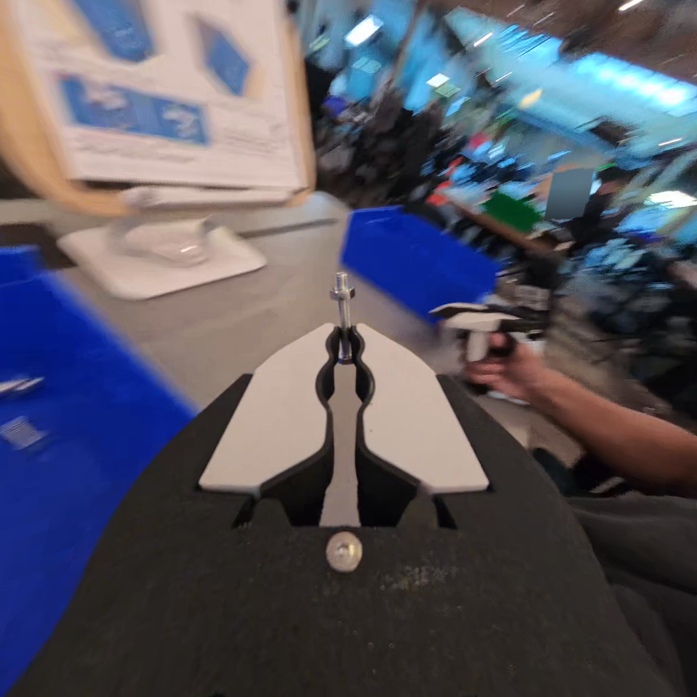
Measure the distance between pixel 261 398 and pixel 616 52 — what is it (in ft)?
25.044

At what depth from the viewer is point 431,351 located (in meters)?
0.488

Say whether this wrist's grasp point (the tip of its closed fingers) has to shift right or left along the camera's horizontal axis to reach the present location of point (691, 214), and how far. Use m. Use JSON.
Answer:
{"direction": "right", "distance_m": 5.333}

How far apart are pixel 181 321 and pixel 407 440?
36.0 centimetres

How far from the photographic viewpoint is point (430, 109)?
365.1cm

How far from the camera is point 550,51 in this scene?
487.2 cm

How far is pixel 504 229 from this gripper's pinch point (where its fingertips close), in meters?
1.789

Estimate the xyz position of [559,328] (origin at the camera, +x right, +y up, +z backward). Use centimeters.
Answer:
(202.4, 18.9, -280.0)

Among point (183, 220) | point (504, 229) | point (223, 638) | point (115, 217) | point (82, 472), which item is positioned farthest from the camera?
point (504, 229)

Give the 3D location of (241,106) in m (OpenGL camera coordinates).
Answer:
(-0.127, 0.289, -0.349)

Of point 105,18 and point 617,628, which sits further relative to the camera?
point 105,18

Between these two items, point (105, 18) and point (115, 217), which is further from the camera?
point (115, 217)

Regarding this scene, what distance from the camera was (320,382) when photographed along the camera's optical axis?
0.093 metres

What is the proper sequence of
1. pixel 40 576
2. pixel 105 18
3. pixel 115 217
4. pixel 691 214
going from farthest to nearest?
pixel 691 214, pixel 115 217, pixel 105 18, pixel 40 576

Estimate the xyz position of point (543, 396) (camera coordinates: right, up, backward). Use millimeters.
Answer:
(283, -70, -423)

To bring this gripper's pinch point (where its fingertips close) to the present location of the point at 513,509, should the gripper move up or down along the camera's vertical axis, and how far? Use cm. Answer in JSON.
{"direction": "down", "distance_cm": 4.2}

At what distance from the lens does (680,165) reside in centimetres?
460.1

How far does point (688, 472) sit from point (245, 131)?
28.53 inches

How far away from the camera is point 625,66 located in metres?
4.563

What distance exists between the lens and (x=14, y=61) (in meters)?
0.207

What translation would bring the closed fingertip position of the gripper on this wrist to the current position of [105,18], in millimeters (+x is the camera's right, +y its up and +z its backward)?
(-199, 262, -98)

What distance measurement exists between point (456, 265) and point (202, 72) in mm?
543

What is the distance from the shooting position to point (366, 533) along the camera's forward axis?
0.168 ft

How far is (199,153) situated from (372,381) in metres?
0.355

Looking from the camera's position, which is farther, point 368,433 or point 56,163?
point 56,163

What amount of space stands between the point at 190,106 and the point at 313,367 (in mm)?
361

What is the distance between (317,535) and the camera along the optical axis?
51 millimetres
